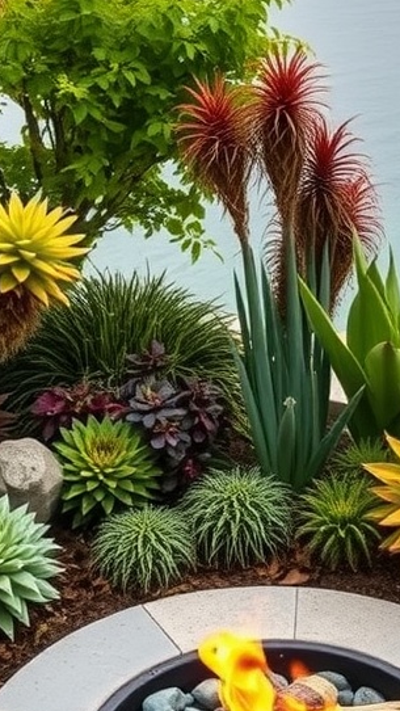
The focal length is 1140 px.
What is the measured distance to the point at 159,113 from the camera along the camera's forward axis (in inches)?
199

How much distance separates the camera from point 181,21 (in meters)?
4.90

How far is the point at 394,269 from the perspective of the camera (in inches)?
177

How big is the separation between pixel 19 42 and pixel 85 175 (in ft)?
2.04

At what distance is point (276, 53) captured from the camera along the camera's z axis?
4.06 meters

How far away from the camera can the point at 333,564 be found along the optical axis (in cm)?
406

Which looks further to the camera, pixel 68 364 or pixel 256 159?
pixel 68 364

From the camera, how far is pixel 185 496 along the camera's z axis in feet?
14.3

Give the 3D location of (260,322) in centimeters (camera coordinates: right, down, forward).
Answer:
(23, -13, 434)

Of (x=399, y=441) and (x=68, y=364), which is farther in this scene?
(x=68, y=364)

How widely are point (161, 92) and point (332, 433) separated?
67.7 inches

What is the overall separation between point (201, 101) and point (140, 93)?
952mm

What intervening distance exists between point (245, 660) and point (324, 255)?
1.77 meters

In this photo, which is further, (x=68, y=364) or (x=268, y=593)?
(x=68, y=364)

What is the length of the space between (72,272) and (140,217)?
7.22ft

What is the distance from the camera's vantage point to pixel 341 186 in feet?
14.4

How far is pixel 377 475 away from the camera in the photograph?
398 cm

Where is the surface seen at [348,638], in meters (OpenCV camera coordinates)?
(0.48, 0.91, 3.63)

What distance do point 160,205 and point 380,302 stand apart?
1.75 m

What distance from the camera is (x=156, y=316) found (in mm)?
5074

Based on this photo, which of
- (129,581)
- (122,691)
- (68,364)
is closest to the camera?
(122,691)

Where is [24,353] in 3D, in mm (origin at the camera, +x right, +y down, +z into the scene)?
(-770, -7, 5054)

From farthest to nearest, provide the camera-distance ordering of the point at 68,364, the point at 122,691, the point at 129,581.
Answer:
the point at 68,364 → the point at 129,581 → the point at 122,691
